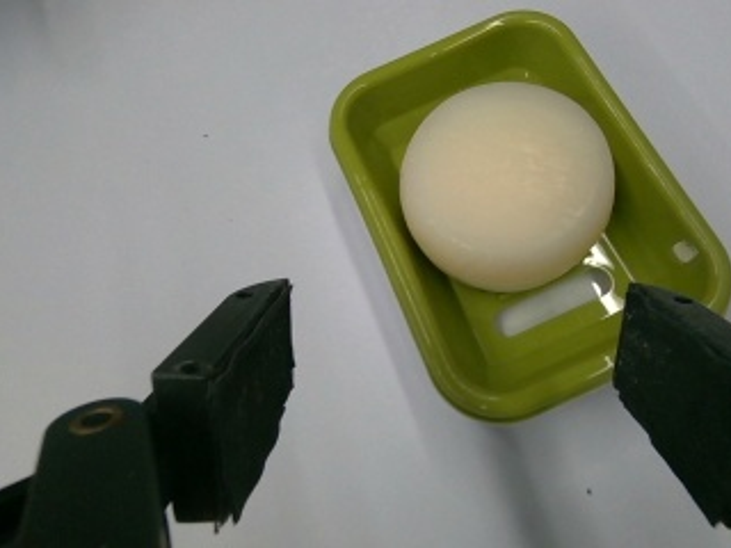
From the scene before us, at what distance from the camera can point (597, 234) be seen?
14.1 centimetres

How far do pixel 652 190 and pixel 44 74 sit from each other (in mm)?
290

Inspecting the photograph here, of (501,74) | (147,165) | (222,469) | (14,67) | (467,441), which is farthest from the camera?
(14,67)

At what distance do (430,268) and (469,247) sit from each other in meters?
0.03

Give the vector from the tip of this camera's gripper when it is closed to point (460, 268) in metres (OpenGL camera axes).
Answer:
(0.011, 0.008, -0.039)

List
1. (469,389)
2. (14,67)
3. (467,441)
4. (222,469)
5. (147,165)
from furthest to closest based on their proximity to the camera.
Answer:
(14,67)
(147,165)
(467,441)
(469,389)
(222,469)

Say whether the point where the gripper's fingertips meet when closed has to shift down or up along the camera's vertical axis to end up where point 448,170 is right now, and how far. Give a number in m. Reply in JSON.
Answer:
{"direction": "up", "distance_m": 0.038}

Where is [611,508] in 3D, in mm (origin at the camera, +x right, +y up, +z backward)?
(78, -75, -152)

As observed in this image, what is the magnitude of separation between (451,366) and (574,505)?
66 millimetres

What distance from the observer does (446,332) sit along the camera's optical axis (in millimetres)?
149

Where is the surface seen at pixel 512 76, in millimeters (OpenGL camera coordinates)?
(57, 76, -187)

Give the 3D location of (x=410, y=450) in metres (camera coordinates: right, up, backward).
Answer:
(0.016, -0.061, -0.171)

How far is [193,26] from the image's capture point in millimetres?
256

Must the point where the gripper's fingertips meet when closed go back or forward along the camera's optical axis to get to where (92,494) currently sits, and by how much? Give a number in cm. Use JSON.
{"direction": "back", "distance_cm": 5.7}

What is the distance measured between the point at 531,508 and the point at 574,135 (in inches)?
4.64

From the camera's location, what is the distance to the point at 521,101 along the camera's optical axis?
0.484 feet

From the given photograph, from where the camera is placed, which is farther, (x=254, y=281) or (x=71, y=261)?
(x=71, y=261)

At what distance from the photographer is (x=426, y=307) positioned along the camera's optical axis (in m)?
0.15

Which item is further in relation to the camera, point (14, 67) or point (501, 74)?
point (14, 67)

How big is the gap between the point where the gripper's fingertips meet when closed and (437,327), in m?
0.04

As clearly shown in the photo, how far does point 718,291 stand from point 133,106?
25.5 cm

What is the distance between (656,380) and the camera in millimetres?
77

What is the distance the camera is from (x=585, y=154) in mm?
139

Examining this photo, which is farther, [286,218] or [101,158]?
[101,158]

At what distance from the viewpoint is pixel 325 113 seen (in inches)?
8.74

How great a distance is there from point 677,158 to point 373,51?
0.450 ft

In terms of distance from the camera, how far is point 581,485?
0.15 m
